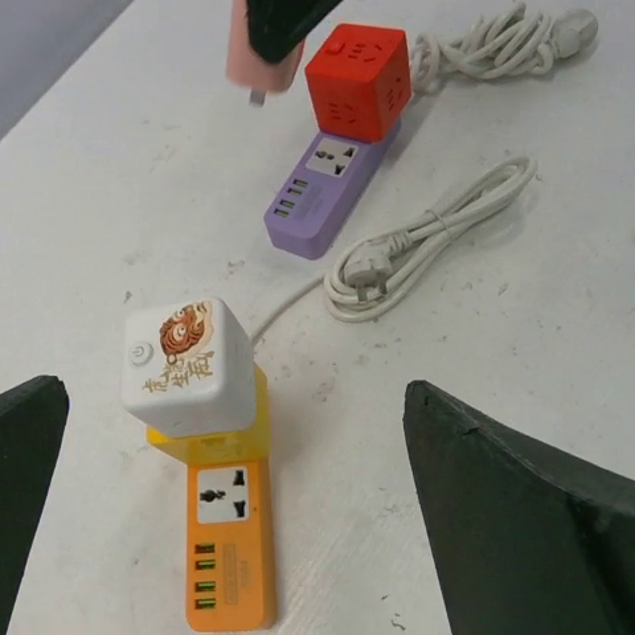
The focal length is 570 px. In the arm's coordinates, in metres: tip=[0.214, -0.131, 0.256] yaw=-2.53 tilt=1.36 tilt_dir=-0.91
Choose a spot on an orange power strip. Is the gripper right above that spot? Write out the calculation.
Orange power strip: at (229, 554)
Where the gripper would land: (336, 524)
Gap right in the image ≈ -0.063 m
Gap up in the image ≈ -0.020 m
Image right, in the arm's axes = (cos(yaw), sin(yaw)) = (cos(-2.53), sin(-2.53)) = (-0.819, -0.574)
Image up, in the arm's axes = (-sin(yaw), cos(yaw)) = (0.574, -0.819)
Move = gap right × image right + gap up × image up = -0.063 × (-0.819, -0.574) + (-0.020) × (0.574, -0.819) = (0.040, 0.053) m
Target = tip + move = (0.214, -0.131) + (0.040, 0.053) = (0.254, -0.078) m
Distance to move = √(0.040² + 0.053²) = 0.066 m
Lined up (within 0.02 m)? 0.066 ≥ 0.02, so no
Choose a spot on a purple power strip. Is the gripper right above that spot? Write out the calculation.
Purple power strip: at (327, 181)
Where the gripper would land: (336, 524)
Gap right in the image ≈ 0.010 m
Gap up in the image ≈ 0.255 m
Image right, in the arm's axes = (cos(yaw), sin(yaw)) = (cos(-2.53), sin(-2.53)) = (-0.819, -0.574)
Image up, in the arm's axes = (-sin(yaw), cos(yaw)) = (0.574, -0.819)
Move = gap right × image right + gap up × image up = 0.010 × (-0.819, -0.574) + 0.255 × (0.574, -0.819) = (0.138, -0.215) m
Target = tip + move = (0.214, -0.131) + (0.138, -0.215) = (0.352, -0.346) m
Distance to move = √(0.138² + (-0.215)²) = 0.255 m
Lined up (within 0.02 m)? 0.255 ≥ 0.02, so no
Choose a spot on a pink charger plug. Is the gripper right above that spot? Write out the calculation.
Pink charger plug: at (269, 78)
Where the gripper would land: (336, 524)
Gap right in the image ≈ 0.009 m (measured in the arm's xy plane; from this camera angle, the point appears left of the landing spot)
Gap up in the image ≈ 0.121 m
Image right, in the arm's axes = (cos(yaw), sin(yaw)) = (cos(-2.53), sin(-2.53)) = (-0.819, -0.574)
Image up, in the arm's axes = (-sin(yaw), cos(yaw)) = (0.574, -0.819)
Move = gap right × image right + gap up × image up = 0.009 × (-0.819, -0.574) + 0.121 × (0.574, -0.819) = (0.062, -0.104) m
Target = tip + move = (0.214, -0.131) + (0.062, -0.104) = (0.276, -0.235) m
Distance to move = √(0.062² + (-0.104)²) = 0.121 m
Lined up (within 0.02 m)? 0.121 ≥ 0.02, so no
